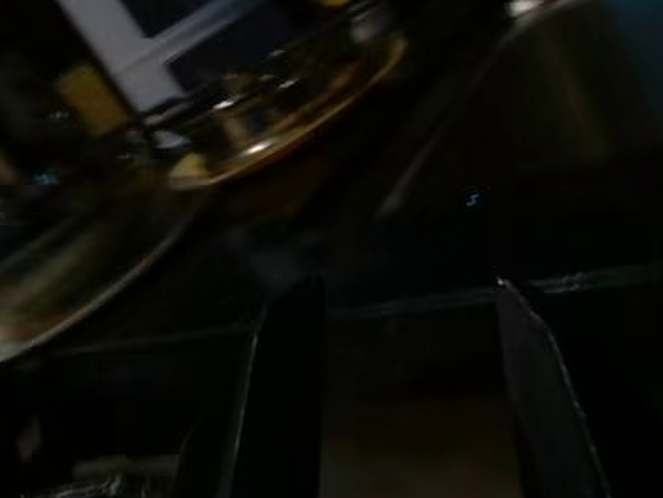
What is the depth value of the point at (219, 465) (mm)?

72 mm

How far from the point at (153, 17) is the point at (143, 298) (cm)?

42.9 cm

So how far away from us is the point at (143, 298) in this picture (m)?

0.387 m

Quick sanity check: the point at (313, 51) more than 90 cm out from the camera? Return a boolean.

false

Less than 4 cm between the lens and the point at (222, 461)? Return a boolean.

false

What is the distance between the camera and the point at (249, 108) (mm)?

470 mm

